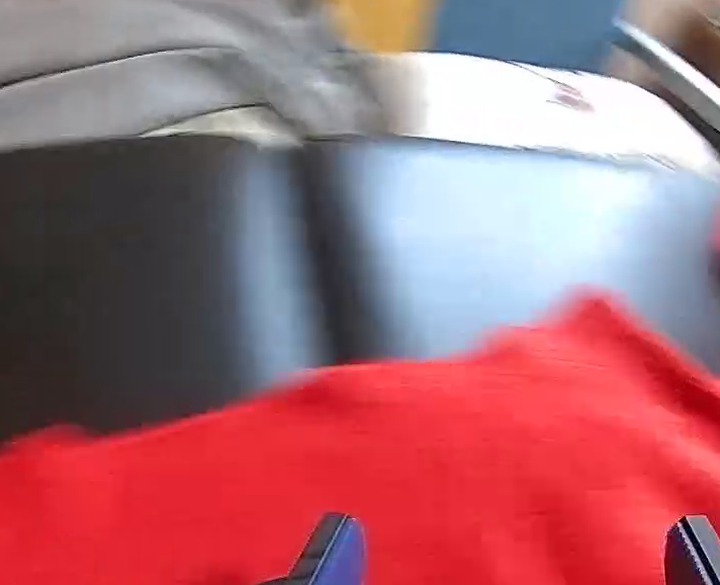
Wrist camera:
closest to cam between the spot at pixel (272,116) and the spot at pixel (289,289)?
Answer:
spot at pixel (289,289)
how far apart the red sweater at pixel (414,563) and the spot at pixel (672,486)
[m] Number only. Answer not visible if you can't see it.
Answer:
0.108
Is the spot at pixel (201,230) more in the foreground than the spot at pixel (289,47)?
Answer:
yes
